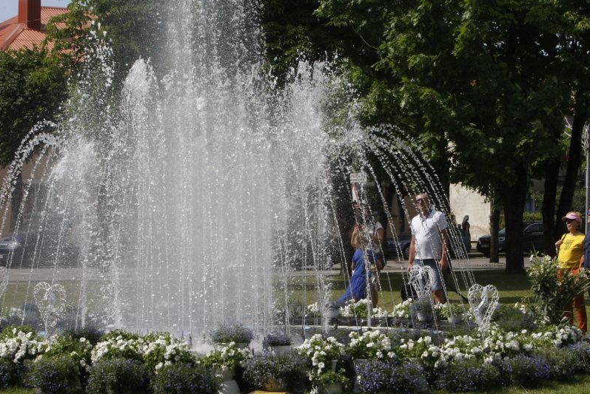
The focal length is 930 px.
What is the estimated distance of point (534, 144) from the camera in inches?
794

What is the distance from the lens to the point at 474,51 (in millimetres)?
20007

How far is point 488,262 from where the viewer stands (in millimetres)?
35395

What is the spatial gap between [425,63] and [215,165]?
824 centimetres

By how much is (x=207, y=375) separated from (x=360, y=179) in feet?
45.9

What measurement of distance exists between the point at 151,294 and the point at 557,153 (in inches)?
436

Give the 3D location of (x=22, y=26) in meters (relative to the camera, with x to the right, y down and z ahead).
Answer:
(-15.98, -9.99, 54.72)

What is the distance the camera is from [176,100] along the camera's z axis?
608 inches

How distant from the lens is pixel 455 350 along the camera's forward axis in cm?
861

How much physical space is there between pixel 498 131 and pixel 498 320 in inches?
423

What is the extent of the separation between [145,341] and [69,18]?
20.0 metres

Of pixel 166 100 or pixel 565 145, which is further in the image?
pixel 565 145

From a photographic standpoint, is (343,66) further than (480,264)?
No

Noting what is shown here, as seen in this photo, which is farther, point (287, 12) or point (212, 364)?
point (287, 12)

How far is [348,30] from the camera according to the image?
77.9 ft

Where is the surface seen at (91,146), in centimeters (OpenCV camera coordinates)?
(-501, -124, 2297)

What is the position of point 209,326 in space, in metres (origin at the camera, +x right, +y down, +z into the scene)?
(-0.98, 1.48, 10.65)

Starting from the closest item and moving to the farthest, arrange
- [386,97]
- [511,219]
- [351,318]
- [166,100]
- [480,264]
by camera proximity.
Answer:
[351,318]
[166,100]
[386,97]
[511,219]
[480,264]

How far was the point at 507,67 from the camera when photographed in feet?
68.7

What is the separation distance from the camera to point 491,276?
25516mm

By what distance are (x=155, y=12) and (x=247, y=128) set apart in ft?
37.0

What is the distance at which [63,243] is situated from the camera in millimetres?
40560

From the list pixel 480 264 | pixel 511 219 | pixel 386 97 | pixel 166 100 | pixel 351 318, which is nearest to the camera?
pixel 351 318
